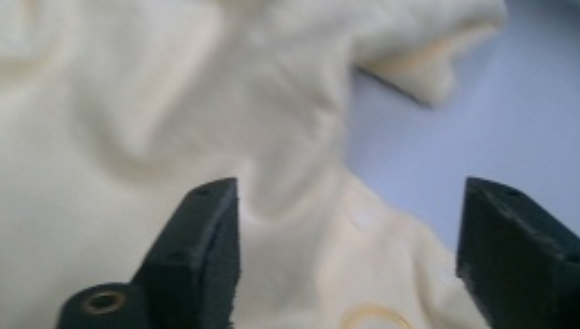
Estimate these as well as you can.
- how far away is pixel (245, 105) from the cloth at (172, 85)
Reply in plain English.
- Straight-line distance, the cloth at (172, 85) to pixel (245, 105): 1.2 inches.
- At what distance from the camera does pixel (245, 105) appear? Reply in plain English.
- The z-distance from the camera to pixel (245, 105) is 7.7 inches.
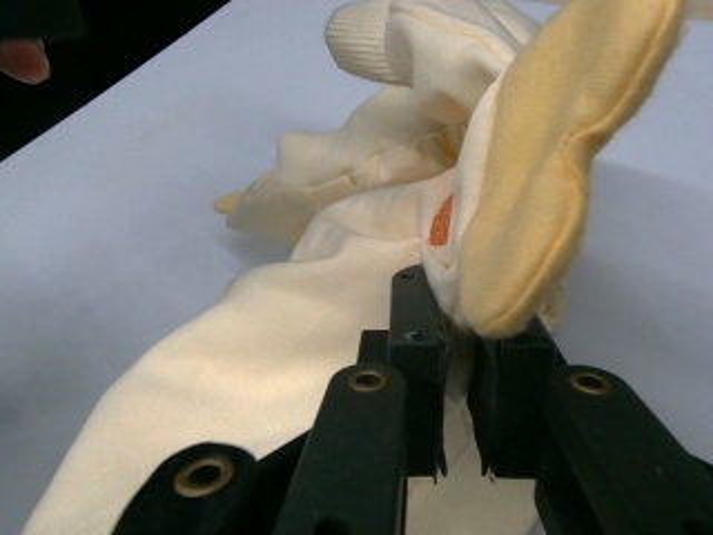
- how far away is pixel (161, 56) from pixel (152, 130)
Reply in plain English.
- Straight-line distance, pixel (152, 130) to pixel (161, 56): 5.3 inches.
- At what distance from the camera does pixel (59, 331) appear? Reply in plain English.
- The z-distance from the camera to pixel (59, 331) is 11.9 inches.
